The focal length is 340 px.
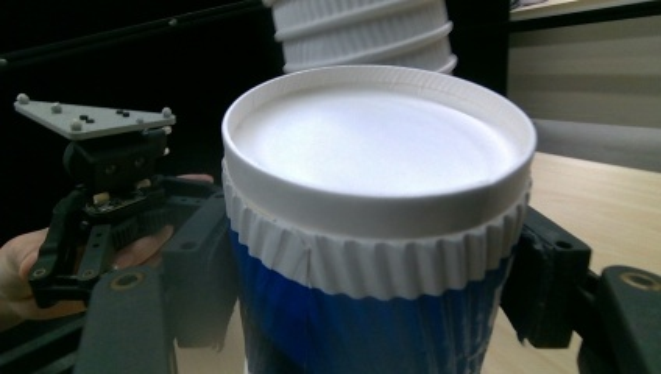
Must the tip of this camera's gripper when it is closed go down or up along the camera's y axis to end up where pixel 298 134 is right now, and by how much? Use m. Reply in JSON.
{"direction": "up", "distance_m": 0.018}

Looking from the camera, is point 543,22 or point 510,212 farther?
point 543,22

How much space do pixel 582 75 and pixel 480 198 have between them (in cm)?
166.5

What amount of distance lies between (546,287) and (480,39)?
4.712 feet

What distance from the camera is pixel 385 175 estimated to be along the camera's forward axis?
65 mm

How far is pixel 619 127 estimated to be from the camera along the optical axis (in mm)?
1359

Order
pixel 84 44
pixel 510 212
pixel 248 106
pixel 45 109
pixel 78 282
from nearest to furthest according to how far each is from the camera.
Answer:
pixel 510 212
pixel 248 106
pixel 78 282
pixel 45 109
pixel 84 44

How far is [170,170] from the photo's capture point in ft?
3.997

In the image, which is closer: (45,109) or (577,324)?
(577,324)

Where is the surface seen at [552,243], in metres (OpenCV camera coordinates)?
(0.047, 0.012, 0.072)

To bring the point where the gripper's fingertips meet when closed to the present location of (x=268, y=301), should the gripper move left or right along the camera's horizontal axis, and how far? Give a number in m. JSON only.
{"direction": "left", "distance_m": 0.021}

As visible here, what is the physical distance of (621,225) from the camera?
34.6 centimetres

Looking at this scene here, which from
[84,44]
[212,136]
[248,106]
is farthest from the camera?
[212,136]

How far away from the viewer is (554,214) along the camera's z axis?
38.4cm

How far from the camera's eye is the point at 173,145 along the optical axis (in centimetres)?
120.1

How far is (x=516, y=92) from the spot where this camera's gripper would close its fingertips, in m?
1.766

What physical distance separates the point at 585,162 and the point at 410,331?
52.2 cm

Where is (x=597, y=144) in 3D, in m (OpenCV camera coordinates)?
(1.156, -0.183, 1.451)

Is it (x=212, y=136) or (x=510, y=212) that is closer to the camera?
(x=510, y=212)

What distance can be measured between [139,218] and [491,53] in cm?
143.8

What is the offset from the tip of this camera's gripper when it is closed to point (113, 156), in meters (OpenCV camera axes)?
(-0.143, -0.025, 0.096)

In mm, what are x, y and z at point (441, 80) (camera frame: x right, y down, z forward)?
(30, -28, 90)

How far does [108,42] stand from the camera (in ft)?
3.348

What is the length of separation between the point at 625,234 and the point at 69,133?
1.544 ft

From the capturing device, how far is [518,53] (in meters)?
1.508

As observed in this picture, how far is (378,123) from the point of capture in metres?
0.081

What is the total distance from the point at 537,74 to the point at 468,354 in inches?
68.50
